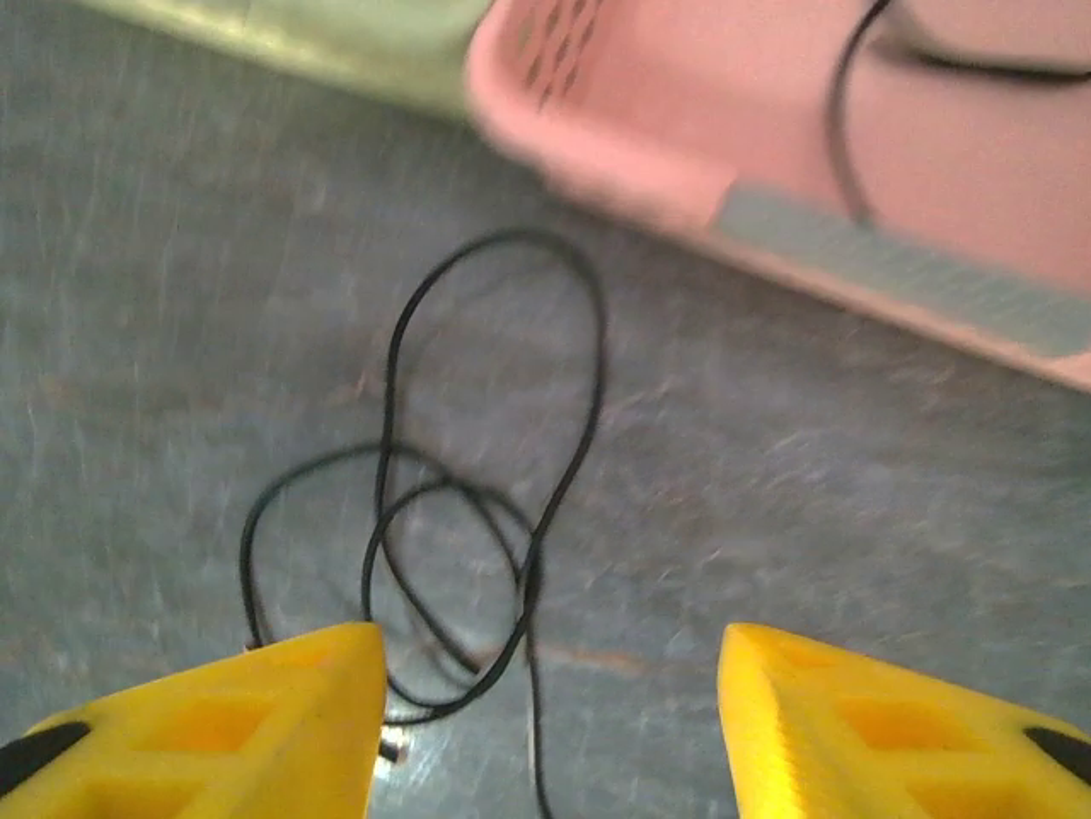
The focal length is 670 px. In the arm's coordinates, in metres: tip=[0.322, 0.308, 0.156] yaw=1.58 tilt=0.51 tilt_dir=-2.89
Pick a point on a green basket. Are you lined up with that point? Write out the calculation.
Green basket: at (392, 50)
Where the gripper would land: (607, 523)
Offset right in the image ≈ -0.043 m
Offset up in the image ≈ 0.119 m
Image right, in the arm's axes = (cos(yaw), sin(yaw)) = (cos(1.58), sin(1.58)) = (-0.009, 1.000)
Image up, in the arm's axes = (-sin(yaw), cos(yaw)) = (-1.000, -0.009)
Move = offset right × image right + offset up × image up = -0.043 × (-0.009, 1.000) + 0.119 × (-1.000, -0.009) = (-0.119, -0.044) m
New position = tip + move = (0.322, 0.308) + (-0.119, -0.044) = (0.203, 0.264) m
Distance to move = √((-0.119)² + (-0.044)²) = 0.127 m
Lined up (within 0.02 m)? 0.127 ≥ 0.02, so no
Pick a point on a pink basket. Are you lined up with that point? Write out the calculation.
Pink basket: at (669, 115)
Where the gripper would land: (607, 523)
Offset right in the image ≈ 0.022 m
Offset up in the image ≈ 0.137 m
Image right, in the arm's axes = (cos(yaw), sin(yaw)) = (cos(1.58), sin(1.58)) = (-0.009, 1.000)
Image up, in the arm's axes = (-sin(yaw), cos(yaw)) = (-1.000, -0.009)
Move = offset right × image right + offset up × image up = 0.022 × (-0.009, 1.000) + 0.137 × (-1.000, -0.009) = (-0.137, 0.021) m
New position = tip + move = (0.322, 0.308) + (-0.137, 0.021) = (0.185, 0.329) m
Distance to move = √((-0.137)² + 0.021²) = 0.139 m
Lined up (within 0.02 m)? 0.139 ≥ 0.02, so no
